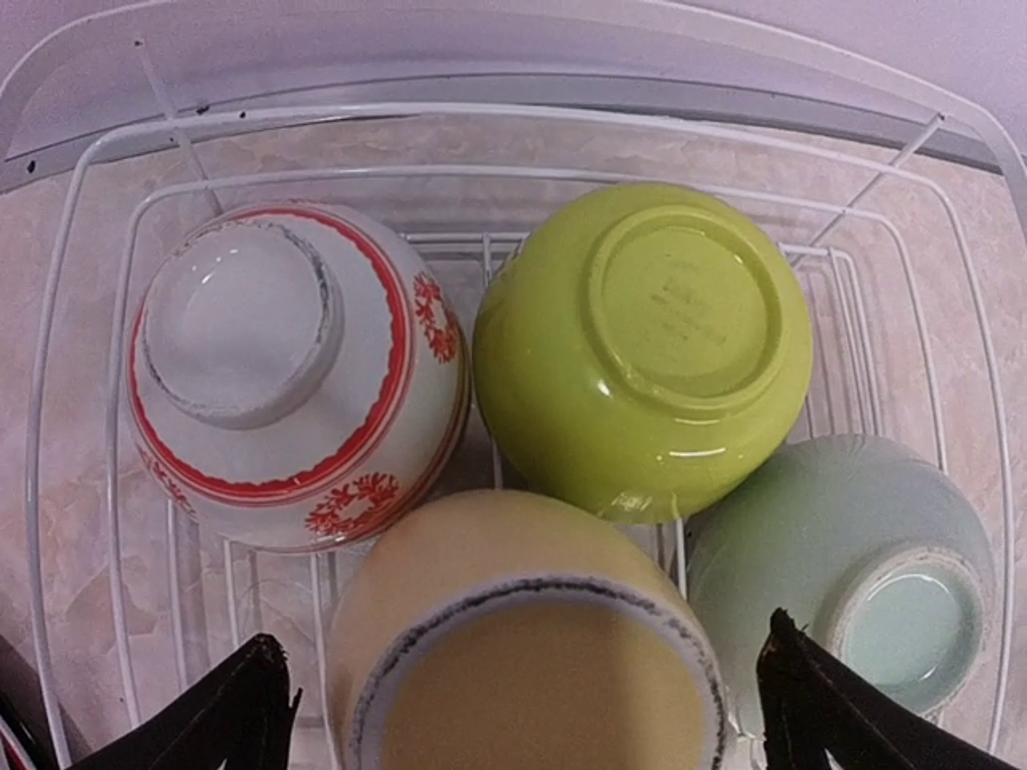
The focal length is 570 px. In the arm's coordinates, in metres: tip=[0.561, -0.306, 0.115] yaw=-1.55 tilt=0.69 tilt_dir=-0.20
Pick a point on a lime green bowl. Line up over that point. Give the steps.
Lime green bowl: pixel (644, 337)
Where the gripper would land: (522, 666)
Offset right in the image ≈ 0.038 m
Offset up in the image ≈ 0.071 m
Image right, in the arm's axes = (cos(yaw), sin(yaw)) = (cos(-1.55), sin(-1.55)) = (0.021, -1.000)
Image up, in the arm's axes = (-sin(yaw), cos(yaw)) = (1.000, 0.021)
Move = offset right × image right + offset up × image up = 0.038 × (0.021, -1.000) + 0.071 × (1.000, 0.021) = (0.072, -0.037) m
Goal = tip + move = (0.561, -0.306) + (0.072, -0.037) = (0.633, -0.343) m
Length of the move = √(0.072² + (-0.037)²) = 0.081 m
Lined up to begin with (within 0.02 m)? 0.081 ≥ 0.02, so no
